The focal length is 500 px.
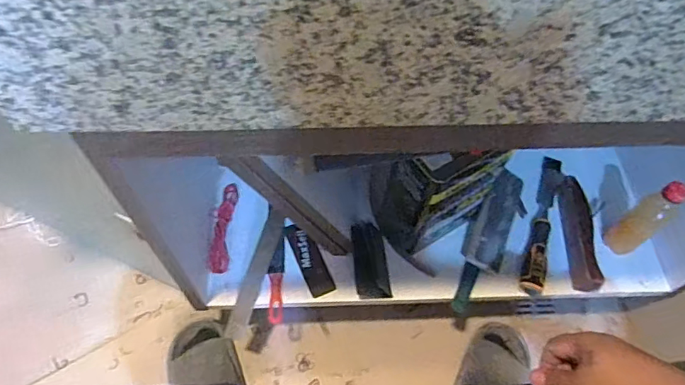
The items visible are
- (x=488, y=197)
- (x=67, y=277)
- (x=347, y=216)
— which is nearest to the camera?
(x=488, y=197)

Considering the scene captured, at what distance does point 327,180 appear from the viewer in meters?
0.868

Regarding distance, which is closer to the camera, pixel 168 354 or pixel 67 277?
pixel 168 354

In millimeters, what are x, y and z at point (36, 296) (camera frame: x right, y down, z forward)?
(-587, 199, 967)

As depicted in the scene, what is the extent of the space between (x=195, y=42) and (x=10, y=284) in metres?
0.925

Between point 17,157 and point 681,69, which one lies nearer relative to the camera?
point 681,69

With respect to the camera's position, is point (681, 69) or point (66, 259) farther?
point (66, 259)

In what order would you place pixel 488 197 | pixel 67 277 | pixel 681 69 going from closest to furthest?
pixel 681 69 < pixel 488 197 < pixel 67 277

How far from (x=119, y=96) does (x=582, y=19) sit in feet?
0.925

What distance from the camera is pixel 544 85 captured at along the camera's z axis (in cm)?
33.2

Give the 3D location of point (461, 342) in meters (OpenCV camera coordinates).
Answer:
(0.222, 0.281, 0.946)

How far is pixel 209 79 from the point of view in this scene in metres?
0.310

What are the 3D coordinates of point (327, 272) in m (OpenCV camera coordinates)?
(-0.025, 0.129, 0.819)

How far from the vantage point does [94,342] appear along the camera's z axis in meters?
0.928

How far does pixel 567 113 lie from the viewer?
358 millimetres

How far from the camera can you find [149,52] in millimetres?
288

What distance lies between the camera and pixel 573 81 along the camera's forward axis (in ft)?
1.078

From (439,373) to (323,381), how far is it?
214 millimetres

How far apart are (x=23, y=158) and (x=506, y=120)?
98.3cm

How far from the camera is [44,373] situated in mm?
895

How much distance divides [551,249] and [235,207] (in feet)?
1.823

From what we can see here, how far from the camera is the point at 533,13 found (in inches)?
10.99

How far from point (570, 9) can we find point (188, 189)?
0.684 metres
